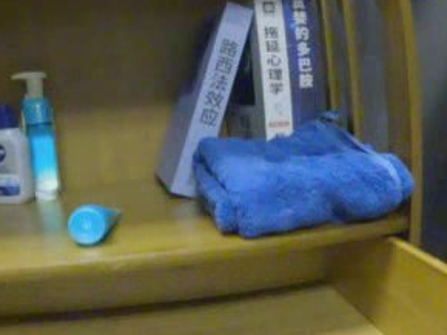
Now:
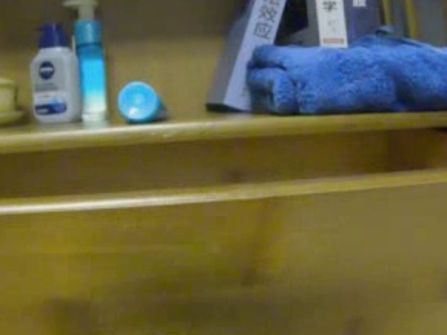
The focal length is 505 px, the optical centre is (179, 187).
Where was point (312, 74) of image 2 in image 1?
[252, 202]
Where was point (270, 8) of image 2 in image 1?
[217, 93]
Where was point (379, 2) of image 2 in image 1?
[325, 77]
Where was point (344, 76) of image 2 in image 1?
[283, 201]
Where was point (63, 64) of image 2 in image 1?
[14, 146]
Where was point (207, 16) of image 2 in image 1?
[155, 83]
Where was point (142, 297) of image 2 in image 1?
out of view
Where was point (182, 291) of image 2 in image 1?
out of view
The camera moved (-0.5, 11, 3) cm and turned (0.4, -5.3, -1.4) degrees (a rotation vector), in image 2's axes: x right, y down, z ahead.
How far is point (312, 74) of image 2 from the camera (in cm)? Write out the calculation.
Same point in image 1: (252, 202)
Lens distortion: too large to triangulate
Estimated depth ≈ 35.8 cm
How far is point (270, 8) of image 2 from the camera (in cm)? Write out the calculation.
Same point in image 1: (217, 93)
Lens distortion: too large to triangulate
Estimated depth ≈ 49.9 cm
